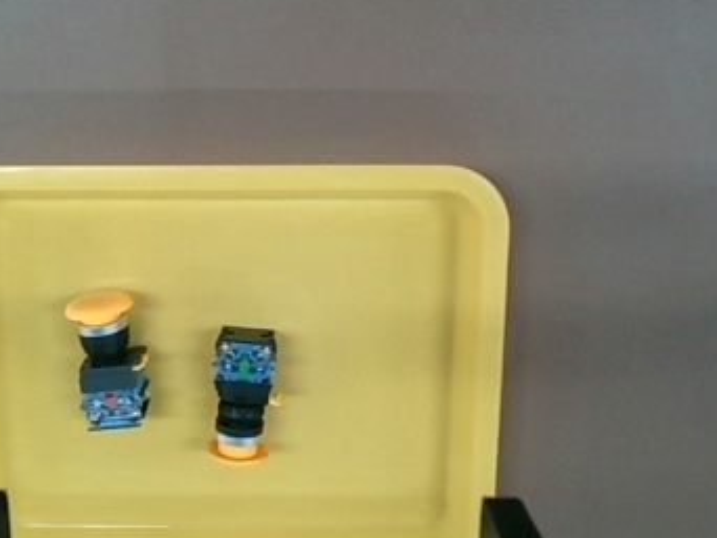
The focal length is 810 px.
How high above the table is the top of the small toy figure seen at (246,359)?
31 millimetres
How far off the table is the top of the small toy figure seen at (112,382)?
35 millimetres
